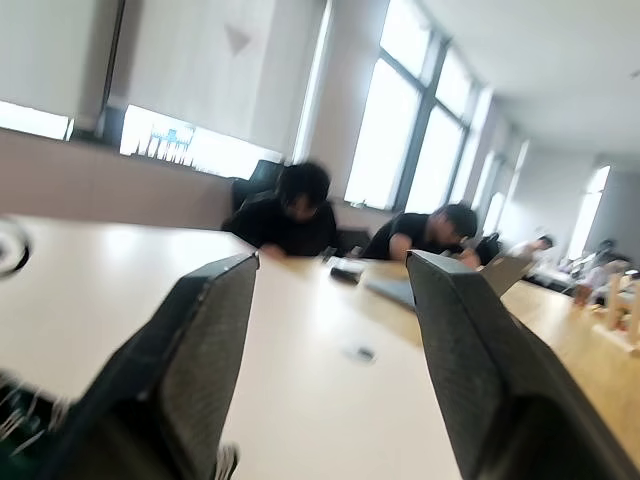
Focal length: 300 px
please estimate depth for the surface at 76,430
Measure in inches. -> 1.9 inches
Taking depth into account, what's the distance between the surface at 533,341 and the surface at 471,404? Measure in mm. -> 19 millimeters
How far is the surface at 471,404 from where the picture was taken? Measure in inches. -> 2.6 inches
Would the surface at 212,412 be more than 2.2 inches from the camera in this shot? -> Yes
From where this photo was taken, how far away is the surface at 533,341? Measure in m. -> 0.063 meters
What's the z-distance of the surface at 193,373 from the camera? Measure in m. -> 0.064 meters
